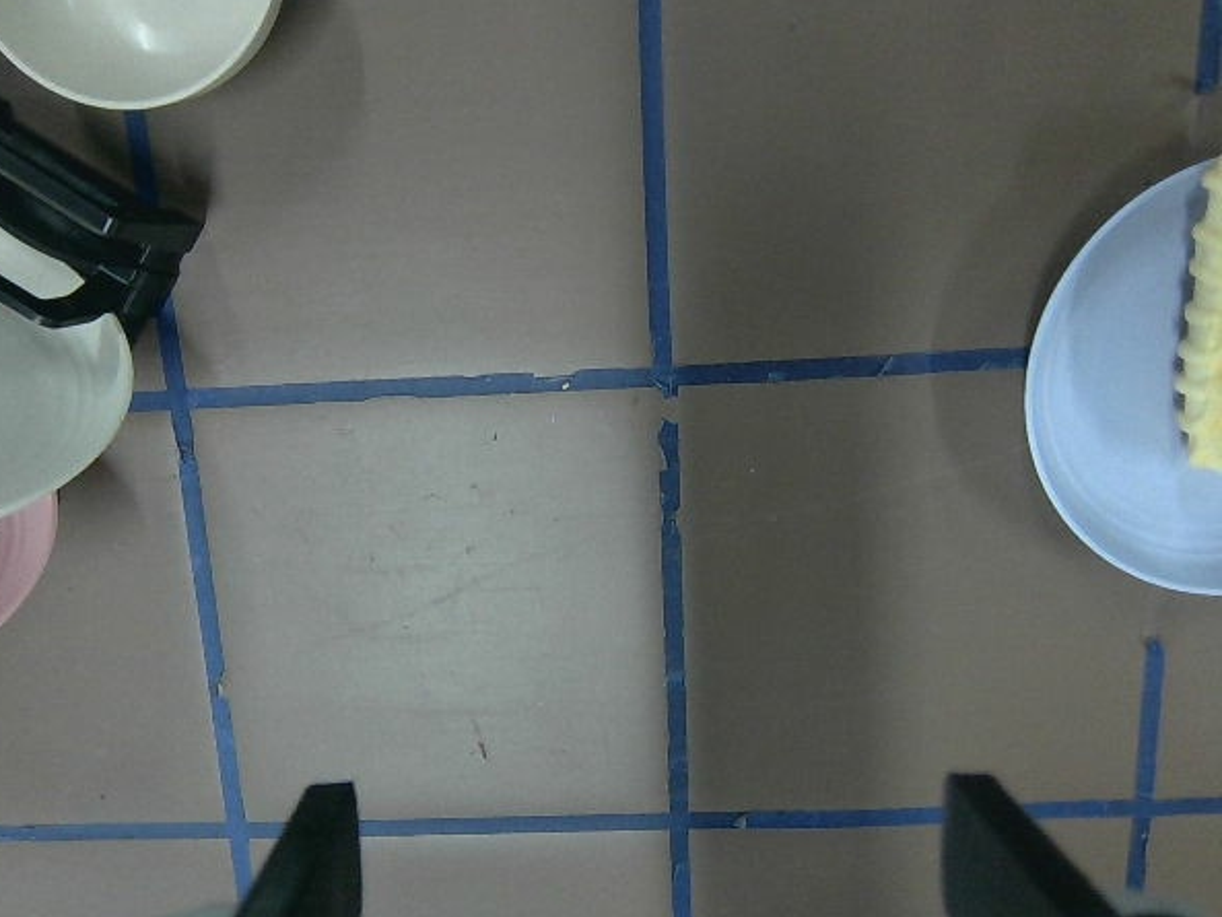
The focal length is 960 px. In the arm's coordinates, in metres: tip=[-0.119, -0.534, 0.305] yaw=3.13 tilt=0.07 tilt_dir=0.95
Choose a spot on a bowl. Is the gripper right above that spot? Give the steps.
Bowl: at (116, 34)
Spot straight below the gripper: (623, 466)
Gap right in the image ≈ -0.225 m
Gap up in the image ≈ 0.206 m
Image right, in the arm's axes = (cos(yaw), sin(yaw)) = (cos(3.13), sin(3.13)) = (-1.000, 0.012)
Image up, in the arm's axes = (-sin(yaw), cos(yaw)) = (-0.012, -1.000)
Move = gap right · image right + gap up · image up = -0.225 · (-1.000, 0.012) + 0.206 · (-0.012, -1.000) = (0.223, -0.209) m
New position = tip + move = (-0.119, -0.534) + (0.223, -0.209) = (0.104, -0.743) m
Distance to move = √(0.223² + (-0.209)²) = 0.306 m
Lined up (within 0.02 m)? 0.306 ≥ 0.02, so no
